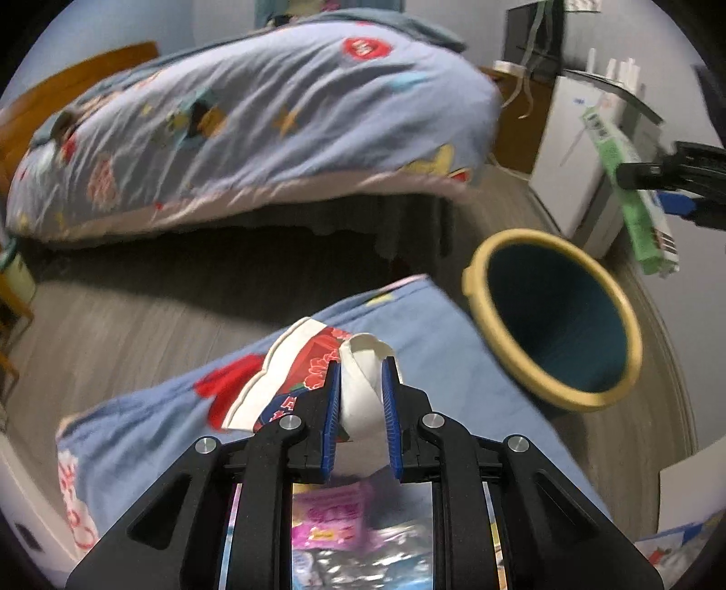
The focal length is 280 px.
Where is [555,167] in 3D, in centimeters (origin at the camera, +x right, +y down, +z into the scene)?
(68.0, -46.9, 73.5)

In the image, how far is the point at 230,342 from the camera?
51.2 centimetres

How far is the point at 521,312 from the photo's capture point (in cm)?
41.6

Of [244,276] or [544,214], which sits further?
[544,214]

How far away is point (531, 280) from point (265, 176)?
16.87 inches

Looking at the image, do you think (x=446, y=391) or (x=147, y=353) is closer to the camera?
(x=446, y=391)

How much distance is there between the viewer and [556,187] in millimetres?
747

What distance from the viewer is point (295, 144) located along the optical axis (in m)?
0.341

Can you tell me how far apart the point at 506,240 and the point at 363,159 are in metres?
0.208

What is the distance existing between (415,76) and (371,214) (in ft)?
0.798

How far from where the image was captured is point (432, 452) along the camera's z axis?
2.57 inches

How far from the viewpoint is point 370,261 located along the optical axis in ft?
2.176

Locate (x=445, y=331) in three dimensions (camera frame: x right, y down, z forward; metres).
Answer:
(0.080, 0.030, 0.262)

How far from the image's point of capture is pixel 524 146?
103.5cm

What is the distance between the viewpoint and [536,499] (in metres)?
0.041

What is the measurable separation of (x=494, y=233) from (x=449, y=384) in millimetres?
701

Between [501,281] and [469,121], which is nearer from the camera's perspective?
[469,121]
